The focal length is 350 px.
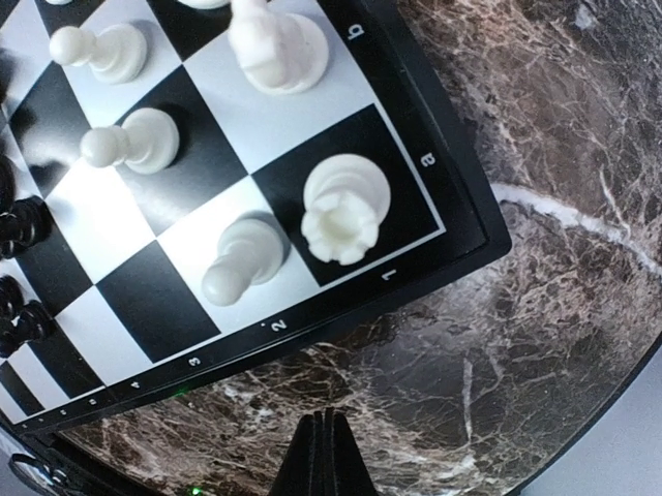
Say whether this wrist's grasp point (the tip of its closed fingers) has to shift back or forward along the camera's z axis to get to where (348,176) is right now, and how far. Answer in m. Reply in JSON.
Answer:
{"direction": "back", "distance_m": 0.025}

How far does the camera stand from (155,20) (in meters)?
0.067

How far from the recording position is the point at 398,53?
66mm

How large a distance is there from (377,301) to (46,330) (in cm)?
11.9

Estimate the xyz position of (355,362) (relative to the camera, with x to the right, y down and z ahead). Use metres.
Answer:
(0.011, 0.037, 0.112)

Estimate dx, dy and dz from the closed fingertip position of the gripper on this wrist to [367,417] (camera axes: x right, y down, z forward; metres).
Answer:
(0.017, 0.011, 0.027)

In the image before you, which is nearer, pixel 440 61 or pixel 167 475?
pixel 440 61

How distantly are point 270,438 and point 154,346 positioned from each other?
0.048m

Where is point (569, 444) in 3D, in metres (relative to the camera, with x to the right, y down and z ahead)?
(0.114, 0.090, 0.118)

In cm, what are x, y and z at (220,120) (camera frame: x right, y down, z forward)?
(-2.3, -2.9, 7.5)

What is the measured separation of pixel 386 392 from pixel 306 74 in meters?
0.102

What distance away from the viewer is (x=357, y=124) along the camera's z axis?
0.072 metres

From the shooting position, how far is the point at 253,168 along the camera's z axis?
78 millimetres

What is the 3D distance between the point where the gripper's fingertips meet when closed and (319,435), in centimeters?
2.0

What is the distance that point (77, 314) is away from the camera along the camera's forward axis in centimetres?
10.1

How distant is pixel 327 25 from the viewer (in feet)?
0.211

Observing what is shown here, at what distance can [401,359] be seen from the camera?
110 mm

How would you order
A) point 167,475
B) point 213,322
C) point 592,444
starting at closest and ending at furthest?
point 213,322
point 592,444
point 167,475

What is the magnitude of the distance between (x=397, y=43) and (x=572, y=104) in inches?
2.22

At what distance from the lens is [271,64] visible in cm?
4.4

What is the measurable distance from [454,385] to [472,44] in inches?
4.22

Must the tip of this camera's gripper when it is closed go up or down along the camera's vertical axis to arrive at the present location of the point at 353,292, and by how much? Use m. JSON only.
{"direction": "up", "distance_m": 0.041}

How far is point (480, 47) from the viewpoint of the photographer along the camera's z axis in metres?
0.077

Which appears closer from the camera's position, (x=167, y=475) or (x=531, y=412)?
(x=531, y=412)

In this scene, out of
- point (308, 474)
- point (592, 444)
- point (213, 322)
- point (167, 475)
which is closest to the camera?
point (308, 474)

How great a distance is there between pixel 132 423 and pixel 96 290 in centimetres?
8.7
